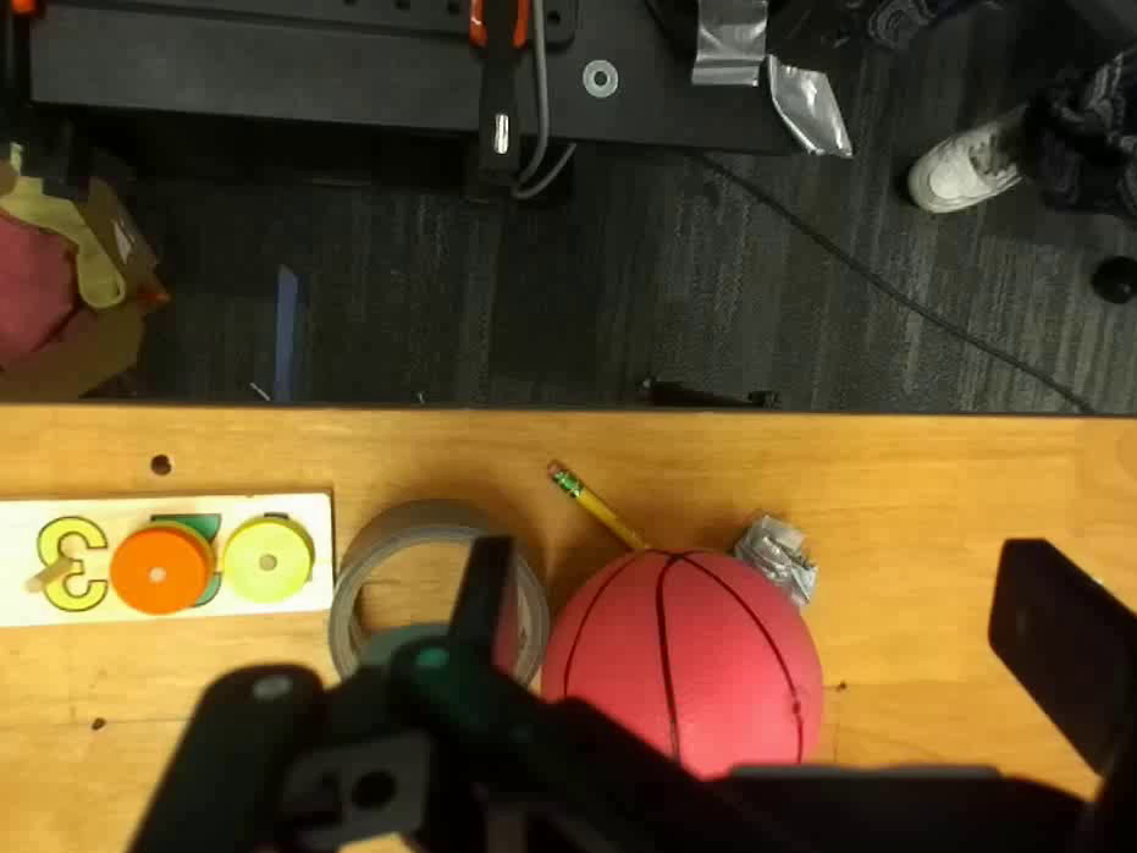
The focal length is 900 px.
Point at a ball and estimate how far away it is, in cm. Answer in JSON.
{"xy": [680, 649], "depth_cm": 33.5}
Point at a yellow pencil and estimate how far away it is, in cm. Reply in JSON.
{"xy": [567, 480], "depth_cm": 41.9}
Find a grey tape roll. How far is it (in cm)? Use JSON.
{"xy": [420, 523], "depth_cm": 37.6}
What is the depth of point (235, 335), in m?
1.218
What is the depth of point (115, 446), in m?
0.381
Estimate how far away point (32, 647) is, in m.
0.388
